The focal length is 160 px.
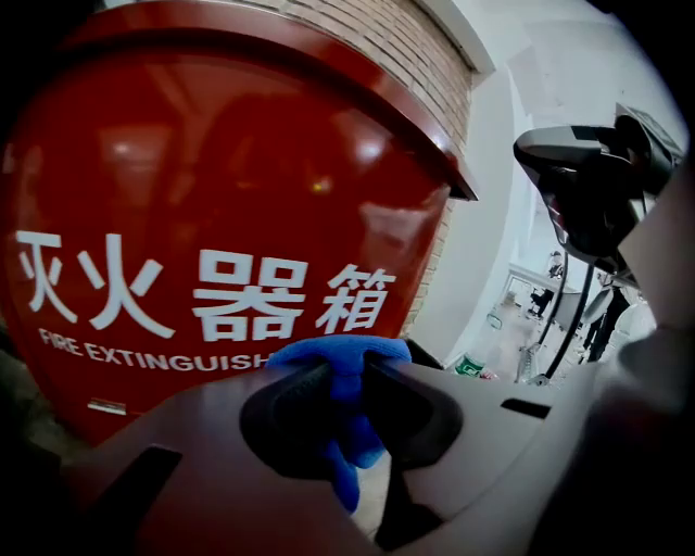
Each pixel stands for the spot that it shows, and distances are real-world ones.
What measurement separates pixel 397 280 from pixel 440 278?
1.914ft

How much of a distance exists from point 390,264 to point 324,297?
0.145ft

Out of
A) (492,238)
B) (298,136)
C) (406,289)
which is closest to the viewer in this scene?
(298,136)

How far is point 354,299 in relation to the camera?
93 mm

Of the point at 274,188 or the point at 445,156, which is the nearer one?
the point at 274,188

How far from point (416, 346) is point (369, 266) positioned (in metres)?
0.676

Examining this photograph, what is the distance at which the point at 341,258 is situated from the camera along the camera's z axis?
0.078 m

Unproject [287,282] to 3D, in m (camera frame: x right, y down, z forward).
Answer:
(-0.026, 0.003, 0.068)

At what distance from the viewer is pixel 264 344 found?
74mm

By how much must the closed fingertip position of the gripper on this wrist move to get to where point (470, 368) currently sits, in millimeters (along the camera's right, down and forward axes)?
(427, 273, 345)

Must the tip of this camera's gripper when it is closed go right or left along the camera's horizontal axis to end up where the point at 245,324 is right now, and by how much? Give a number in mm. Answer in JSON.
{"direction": "left", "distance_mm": 54}

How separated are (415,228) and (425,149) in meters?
0.047

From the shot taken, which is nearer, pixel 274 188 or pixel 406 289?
pixel 274 188

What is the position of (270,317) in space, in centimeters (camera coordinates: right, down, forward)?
(-3.5, 1.9, 7.1)

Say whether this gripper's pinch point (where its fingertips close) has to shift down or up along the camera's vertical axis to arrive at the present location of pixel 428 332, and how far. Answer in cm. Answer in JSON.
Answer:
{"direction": "down", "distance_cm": 17.5}

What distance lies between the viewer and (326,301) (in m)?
0.083

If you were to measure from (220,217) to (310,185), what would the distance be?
3.4 centimetres

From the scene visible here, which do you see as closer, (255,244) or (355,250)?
(255,244)

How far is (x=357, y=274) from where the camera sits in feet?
0.283

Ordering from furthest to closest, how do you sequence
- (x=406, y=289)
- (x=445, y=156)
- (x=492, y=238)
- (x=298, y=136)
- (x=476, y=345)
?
(x=476, y=345) > (x=492, y=238) > (x=406, y=289) > (x=445, y=156) > (x=298, y=136)

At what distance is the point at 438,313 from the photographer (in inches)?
23.04

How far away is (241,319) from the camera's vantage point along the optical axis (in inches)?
2.51

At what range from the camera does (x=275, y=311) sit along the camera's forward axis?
0.232 feet

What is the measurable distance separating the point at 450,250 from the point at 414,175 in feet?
1.960

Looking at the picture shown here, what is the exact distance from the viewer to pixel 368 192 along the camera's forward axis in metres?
0.071

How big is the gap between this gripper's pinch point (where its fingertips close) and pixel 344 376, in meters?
0.023

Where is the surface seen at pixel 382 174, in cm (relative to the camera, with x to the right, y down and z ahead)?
(1.7, -4.9, 7.0)
